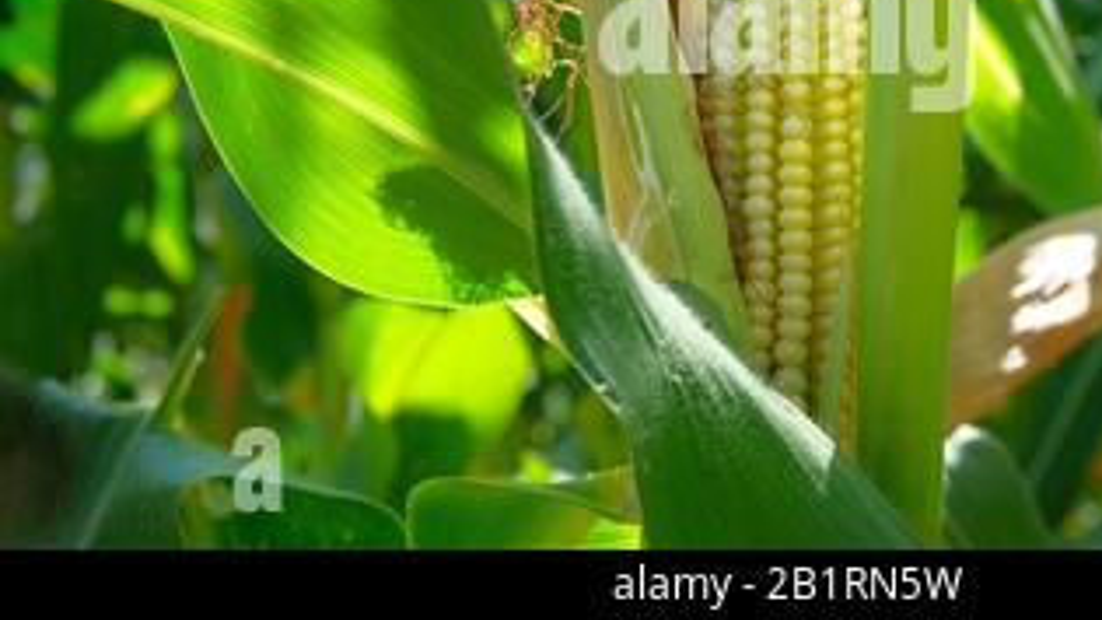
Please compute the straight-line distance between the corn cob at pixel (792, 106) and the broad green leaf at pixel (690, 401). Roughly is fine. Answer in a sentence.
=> The corn cob at pixel (792, 106) and the broad green leaf at pixel (690, 401) are 6 inches apart.
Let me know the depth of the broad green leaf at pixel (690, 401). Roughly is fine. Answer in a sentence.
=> The camera depth at the broad green leaf at pixel (690, 401) is 43 inches.
